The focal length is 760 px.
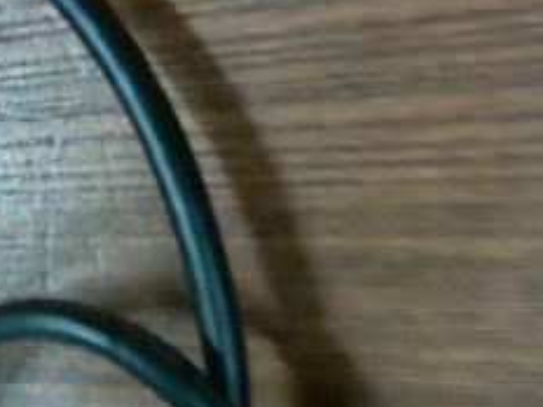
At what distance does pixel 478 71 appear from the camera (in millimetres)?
96

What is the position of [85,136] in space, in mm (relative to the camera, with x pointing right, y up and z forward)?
(-26, 9, 105)

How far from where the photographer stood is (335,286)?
0.102 metres

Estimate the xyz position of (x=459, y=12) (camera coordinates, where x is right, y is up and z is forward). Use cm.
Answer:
(2.2, 2.2, 9.6)

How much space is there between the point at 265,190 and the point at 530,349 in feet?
0.128

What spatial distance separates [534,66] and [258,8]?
1.33 inches

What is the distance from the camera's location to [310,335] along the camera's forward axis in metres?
0.103

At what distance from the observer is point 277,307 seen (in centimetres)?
10.4

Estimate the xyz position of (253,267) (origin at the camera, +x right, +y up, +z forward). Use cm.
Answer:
(-0.3, -0.9, 10.4)

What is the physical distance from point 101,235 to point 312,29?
0.131 feet

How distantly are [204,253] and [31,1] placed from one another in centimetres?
4.3

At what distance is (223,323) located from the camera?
9.6 centimetres

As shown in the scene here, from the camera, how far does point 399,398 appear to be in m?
0.102

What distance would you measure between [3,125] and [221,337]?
4.5 cm

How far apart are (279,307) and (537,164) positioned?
1.43 inches

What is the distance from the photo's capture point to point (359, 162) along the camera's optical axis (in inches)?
3.92

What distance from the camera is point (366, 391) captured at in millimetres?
103

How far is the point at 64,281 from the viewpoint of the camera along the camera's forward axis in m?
0.108
